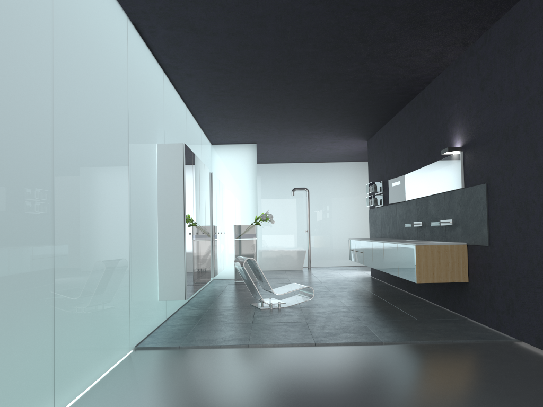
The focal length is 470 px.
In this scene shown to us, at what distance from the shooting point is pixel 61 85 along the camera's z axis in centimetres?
359

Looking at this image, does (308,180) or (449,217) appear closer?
(449,217)

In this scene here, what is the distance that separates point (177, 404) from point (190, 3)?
13.3ft

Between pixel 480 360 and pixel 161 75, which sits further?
pixel 161 75

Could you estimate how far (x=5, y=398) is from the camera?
109 inches

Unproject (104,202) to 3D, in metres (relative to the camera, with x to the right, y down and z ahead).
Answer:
(-1.59, -0.11, 4.48)

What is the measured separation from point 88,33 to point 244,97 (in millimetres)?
4715

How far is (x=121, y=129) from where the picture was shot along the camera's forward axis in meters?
5.05

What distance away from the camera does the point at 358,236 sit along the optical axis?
16.9 meters

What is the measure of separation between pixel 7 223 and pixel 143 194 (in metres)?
3.10

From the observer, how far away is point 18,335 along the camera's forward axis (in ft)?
9.57

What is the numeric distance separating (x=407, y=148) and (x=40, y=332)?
788 centimetres

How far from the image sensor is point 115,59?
4.90 metres

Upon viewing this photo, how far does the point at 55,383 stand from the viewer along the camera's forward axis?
11.2ft

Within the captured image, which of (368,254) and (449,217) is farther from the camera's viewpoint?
(368,254)

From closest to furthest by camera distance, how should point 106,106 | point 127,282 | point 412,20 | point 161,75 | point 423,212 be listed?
point 106,106, point 127,282, point 412,20, point 161,75, point 423,212

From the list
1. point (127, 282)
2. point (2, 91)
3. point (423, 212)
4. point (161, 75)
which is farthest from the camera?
point (423, 212)

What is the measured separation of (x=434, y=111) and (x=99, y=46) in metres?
5.55

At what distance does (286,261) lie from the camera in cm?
1571

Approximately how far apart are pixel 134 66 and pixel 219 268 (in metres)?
6.09

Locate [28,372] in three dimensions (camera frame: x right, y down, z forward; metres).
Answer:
(-1.56, 1.03, 3.03)

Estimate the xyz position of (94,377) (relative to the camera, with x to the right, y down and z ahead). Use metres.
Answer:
(-1.56, 1.45, 4.15)

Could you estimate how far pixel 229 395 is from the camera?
379cm
